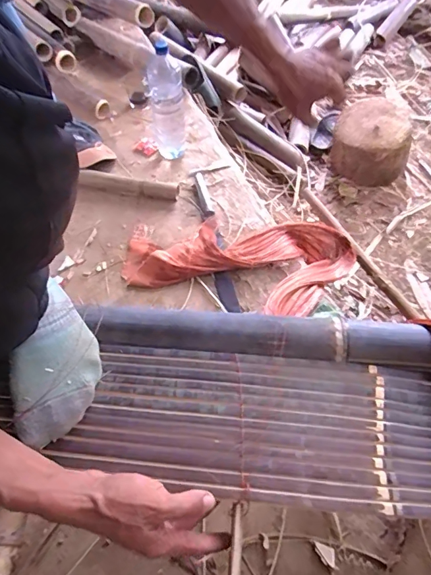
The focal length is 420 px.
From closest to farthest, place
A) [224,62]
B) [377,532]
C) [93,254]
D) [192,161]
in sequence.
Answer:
[377,532] < [93,254] < [192,161] < [224,62]

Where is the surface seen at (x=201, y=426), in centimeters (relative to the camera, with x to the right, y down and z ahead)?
(-1.6, 15.4, 46.4)

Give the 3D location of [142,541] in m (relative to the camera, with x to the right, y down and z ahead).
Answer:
(-0.065, 0.224, 0.371)

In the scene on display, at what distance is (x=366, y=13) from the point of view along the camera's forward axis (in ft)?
7.068

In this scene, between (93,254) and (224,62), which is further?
(224,62)

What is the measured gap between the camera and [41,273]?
46.0cm

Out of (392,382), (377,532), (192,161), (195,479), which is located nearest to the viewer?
(195,479)

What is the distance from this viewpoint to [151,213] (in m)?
1.122

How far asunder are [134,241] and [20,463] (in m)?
0.765

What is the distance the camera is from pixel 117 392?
48.5cm

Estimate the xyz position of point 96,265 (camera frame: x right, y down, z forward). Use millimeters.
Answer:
(-293, -54, 1034)

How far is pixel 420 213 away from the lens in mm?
1418

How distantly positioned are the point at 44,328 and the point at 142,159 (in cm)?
86.9

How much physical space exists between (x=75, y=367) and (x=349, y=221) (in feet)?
3.844

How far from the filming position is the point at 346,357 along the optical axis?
501 mm

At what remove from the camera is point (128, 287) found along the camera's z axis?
1.000 m

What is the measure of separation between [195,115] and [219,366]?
1.084 meters

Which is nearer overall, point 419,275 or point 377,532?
point 377,532

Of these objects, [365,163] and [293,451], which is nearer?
[293,451]

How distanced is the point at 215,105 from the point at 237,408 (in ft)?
4.387

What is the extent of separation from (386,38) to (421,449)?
7.080 ft

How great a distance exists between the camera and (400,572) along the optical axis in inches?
25.86

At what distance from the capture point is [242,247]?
102.0 centimetres
